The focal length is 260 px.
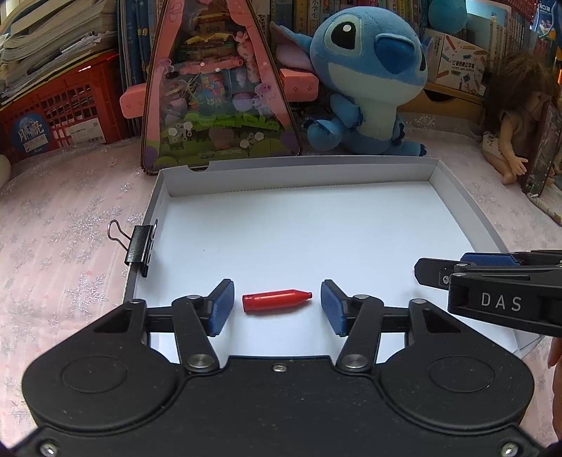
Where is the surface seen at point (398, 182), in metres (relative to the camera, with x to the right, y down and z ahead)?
(0.133, -0.044, 0.269)

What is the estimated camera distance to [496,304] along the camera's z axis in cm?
7.7

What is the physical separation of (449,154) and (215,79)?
34.3cm

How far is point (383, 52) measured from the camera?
20.6 cm

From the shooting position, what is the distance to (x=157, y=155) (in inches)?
10.23

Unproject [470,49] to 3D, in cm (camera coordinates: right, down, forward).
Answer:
(33.1, -29.9, 28.6)

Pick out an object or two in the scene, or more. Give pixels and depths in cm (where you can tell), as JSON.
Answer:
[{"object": "blue plush", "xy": [368, 81], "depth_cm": 23.2}, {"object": "shallow white box lid", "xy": [351, 175], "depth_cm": 25.6}, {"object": "pink triangular toy box", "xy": [217, 91], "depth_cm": 23.9}, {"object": "red crate", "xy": [52, 119]}, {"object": "black binder clip", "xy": [140, 244], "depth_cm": 16.1}, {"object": "doll", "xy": [516, 116]}]

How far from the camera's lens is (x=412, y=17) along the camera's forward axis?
301mm

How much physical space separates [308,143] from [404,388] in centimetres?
28.3

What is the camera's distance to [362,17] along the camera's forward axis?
198mm

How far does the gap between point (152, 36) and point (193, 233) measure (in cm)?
26.6

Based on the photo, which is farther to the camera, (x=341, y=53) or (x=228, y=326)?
(x=341, y=53)

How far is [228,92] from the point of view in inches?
9.48

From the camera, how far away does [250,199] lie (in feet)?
0.796

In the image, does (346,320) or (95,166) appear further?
(95,166)

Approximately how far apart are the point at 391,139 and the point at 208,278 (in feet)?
0.831

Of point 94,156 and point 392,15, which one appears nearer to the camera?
point 392,15

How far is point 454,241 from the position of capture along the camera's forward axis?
0.707 feet
